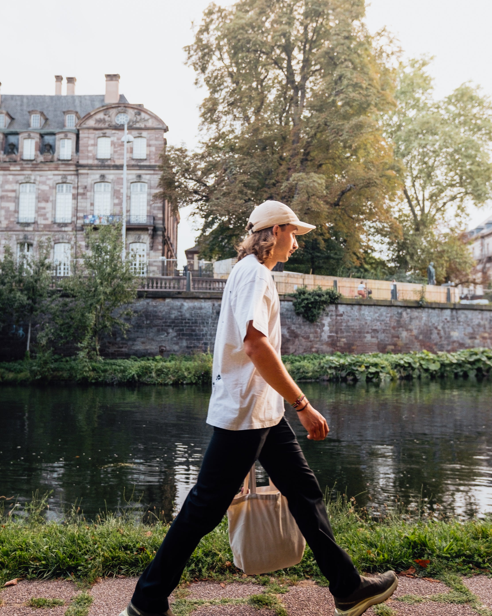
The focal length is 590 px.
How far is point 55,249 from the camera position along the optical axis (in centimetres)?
3829

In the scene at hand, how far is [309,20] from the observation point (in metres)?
28.7

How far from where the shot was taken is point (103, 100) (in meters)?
42.8

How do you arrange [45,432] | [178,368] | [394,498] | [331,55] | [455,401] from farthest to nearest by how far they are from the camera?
[331,55]
[178,368]
[455,401]
[45,432]
[394,498]

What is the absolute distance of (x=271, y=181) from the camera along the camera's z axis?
2877 cm

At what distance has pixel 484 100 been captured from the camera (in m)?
37.6

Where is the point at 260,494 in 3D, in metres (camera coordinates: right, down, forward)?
(0.06, 0.84, 2.66)

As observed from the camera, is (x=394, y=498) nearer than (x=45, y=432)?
Yes

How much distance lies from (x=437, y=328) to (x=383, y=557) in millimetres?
30402

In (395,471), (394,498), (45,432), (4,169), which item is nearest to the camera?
(394,498)

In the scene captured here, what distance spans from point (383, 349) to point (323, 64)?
47.5 feet

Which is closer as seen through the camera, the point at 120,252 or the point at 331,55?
the point at 120,252

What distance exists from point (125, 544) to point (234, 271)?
1.92m

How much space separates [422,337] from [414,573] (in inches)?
1169

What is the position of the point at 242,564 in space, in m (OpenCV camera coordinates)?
(-0.01, 1.15, 2.63)

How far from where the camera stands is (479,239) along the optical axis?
75769 millimetres

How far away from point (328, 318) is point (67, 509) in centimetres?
2393

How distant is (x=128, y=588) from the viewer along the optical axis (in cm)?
302

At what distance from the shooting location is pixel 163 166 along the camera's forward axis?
31.2 m

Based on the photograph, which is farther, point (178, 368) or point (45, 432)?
point (178, 368)

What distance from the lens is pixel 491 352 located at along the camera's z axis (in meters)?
27.8

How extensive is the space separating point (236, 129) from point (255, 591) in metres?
30.0

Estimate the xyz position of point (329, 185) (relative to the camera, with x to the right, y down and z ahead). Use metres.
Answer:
(4.12, -6.04, 28.96)
